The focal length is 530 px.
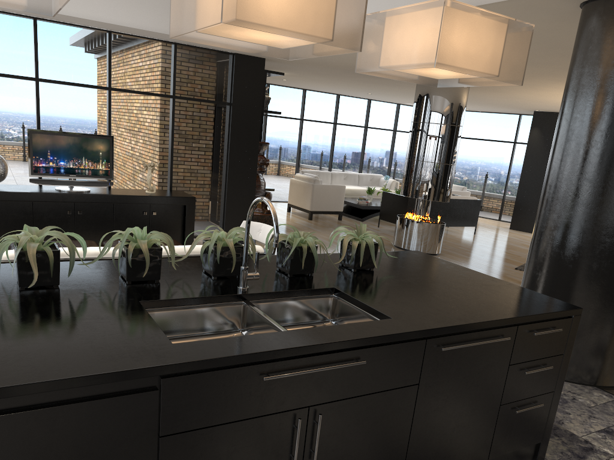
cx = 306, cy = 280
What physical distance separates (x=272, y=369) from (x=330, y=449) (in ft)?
1.49

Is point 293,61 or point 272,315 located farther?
point 293,61

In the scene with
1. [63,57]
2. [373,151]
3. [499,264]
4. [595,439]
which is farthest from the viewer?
[373,151]

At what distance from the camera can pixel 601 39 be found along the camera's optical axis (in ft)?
10.9

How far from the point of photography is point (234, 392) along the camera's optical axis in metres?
1.65

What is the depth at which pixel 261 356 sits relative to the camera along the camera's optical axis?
5.46 feet

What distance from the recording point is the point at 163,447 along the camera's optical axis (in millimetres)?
1579

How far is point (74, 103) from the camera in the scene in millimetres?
6862

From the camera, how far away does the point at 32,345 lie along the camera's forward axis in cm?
153

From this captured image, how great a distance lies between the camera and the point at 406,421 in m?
2.11

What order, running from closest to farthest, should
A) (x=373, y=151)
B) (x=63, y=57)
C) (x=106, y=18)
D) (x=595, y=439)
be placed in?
(x=595, y=439) < (x=106, y=18) < (x=63, y=57) < (x=373, y=151)

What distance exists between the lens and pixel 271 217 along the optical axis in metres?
9.21

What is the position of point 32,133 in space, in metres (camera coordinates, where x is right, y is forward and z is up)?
(-3.26, 6.30, 1.75)

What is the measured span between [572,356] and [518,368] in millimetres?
1625

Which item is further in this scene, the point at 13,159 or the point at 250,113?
the point at 250,113

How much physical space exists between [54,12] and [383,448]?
199 cm

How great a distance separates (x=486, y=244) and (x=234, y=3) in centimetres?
951

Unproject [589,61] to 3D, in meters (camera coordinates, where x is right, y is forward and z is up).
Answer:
(1.81, 3.39, 1.41)

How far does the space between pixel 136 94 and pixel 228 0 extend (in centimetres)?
618

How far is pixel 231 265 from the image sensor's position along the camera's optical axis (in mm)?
2413

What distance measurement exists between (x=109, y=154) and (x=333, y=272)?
5.14m

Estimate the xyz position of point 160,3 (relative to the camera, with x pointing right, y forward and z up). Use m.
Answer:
(-1.79, 6.45, 3.38)

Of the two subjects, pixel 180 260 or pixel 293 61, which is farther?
pixel 293 61
